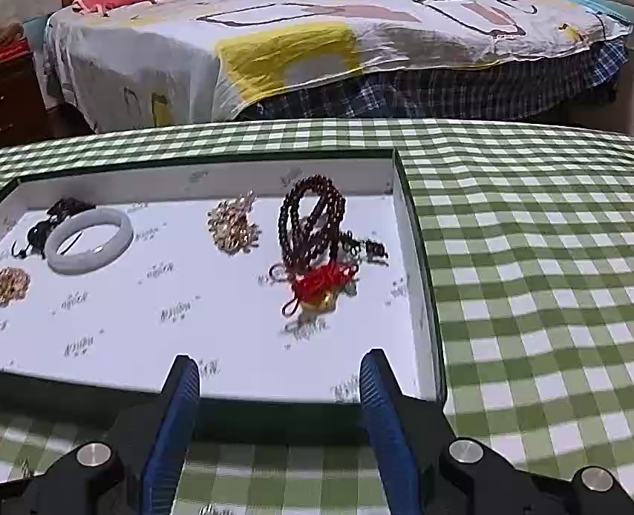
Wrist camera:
pixel (419,79) range from camera:
28.0 inches
pixel (64,223) observed depth:
12.3 inches
pixel (327,87) depth:
24.1 inches
closest to lens, pixel (436,63) or pixel (627,95):
Pixel (436,63)
farther from lens, pixel (106,77) or pixel (53,479):
Pixel (106,77)
pixel (627,95) ↔ pixel (436,63) distance:
43.3 inches
pixel (106,77)–pixel (64,223) distance:
32.8 inches
